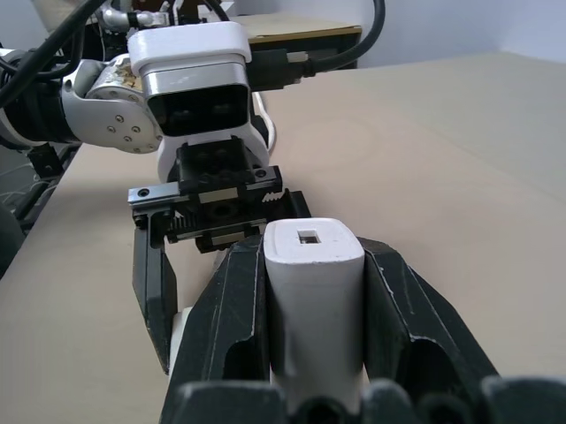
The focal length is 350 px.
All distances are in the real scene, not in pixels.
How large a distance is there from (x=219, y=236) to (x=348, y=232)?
0.338 feet

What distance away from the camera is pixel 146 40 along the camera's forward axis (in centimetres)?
12.7

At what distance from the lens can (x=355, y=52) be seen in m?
0.142

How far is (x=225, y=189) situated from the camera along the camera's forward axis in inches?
6.31

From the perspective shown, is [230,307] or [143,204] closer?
[230,307]

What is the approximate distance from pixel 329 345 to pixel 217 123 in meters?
0.115

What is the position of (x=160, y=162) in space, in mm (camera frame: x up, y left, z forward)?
(26, 63, 185)

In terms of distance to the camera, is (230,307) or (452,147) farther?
(452,147)

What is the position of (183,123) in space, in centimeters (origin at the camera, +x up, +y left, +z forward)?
(3.8, 4.1, 15.2)

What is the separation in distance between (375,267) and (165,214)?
109mm

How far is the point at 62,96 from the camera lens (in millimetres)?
231

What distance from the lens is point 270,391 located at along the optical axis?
5.1 centimetres

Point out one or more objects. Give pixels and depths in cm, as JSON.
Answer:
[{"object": "white charger", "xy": [314, 291], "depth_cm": 7.1}]

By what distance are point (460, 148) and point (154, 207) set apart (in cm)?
31.8

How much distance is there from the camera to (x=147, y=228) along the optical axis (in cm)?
15.3

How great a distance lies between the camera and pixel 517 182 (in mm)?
290

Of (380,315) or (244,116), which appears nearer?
(380,315)

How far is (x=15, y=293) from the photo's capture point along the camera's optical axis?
213mm
